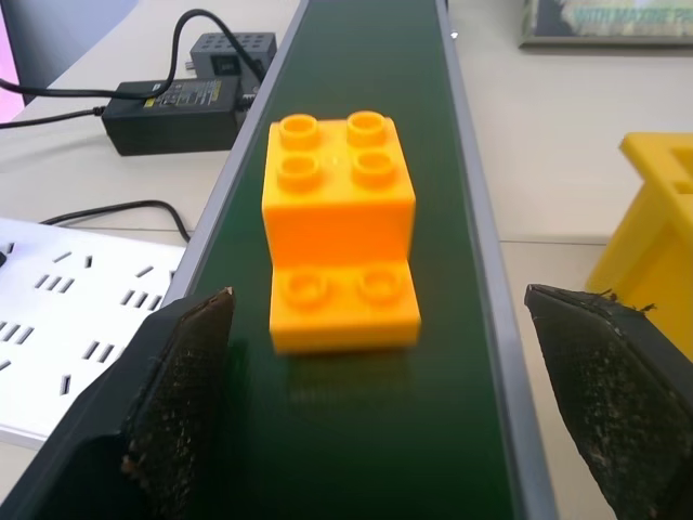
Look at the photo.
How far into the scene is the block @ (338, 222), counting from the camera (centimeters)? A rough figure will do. 9 centimeters from the camera.
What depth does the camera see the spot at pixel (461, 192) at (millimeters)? The spot at pixel (461, 192) sits about 142 millimeters away.
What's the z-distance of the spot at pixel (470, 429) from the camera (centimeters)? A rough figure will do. Roughly 9 centimeters from the viewpoint.
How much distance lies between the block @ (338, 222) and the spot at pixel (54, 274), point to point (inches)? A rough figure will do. They're about 6 inches apart.
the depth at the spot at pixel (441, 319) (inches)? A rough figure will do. Around 4 inches.
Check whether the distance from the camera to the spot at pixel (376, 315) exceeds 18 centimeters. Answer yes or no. No.
